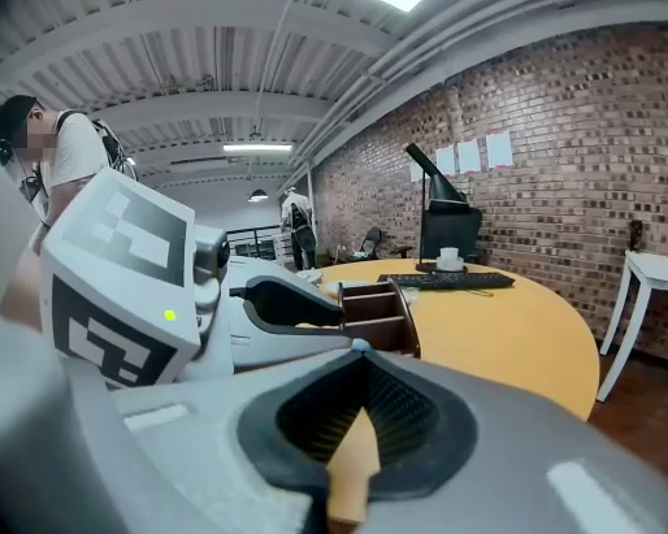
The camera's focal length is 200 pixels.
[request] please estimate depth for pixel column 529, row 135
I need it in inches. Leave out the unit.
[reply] 33.8
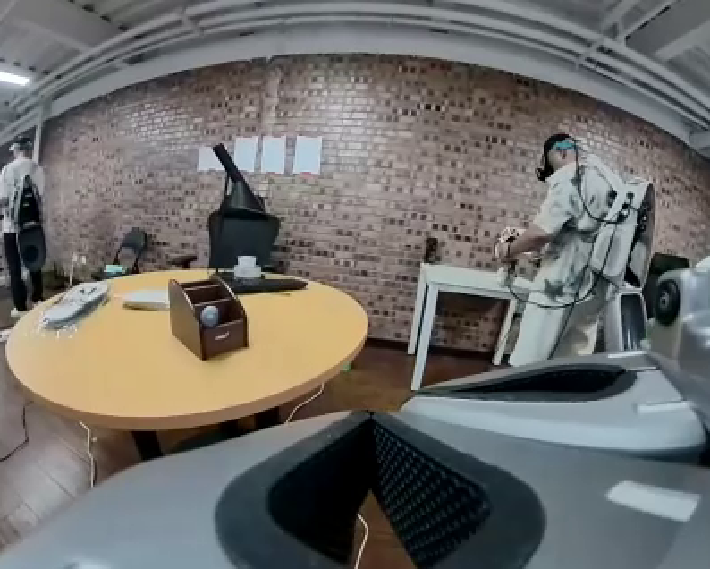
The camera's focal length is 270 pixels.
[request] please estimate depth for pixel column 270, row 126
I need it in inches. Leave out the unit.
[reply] 80.0
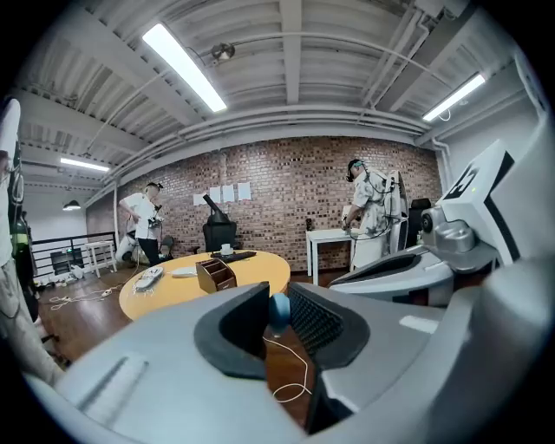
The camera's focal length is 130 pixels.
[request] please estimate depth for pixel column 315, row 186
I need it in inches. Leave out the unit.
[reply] 83.0
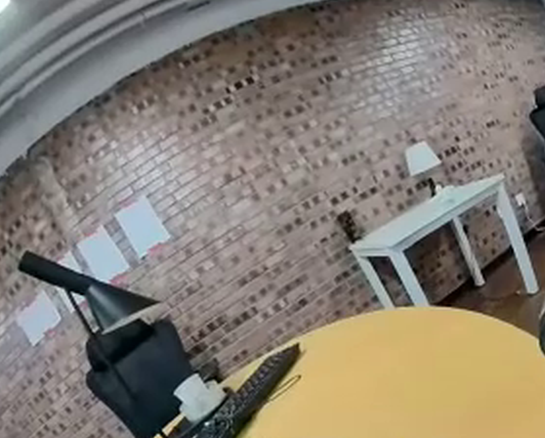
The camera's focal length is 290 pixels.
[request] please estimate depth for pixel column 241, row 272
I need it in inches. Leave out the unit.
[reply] 71.4
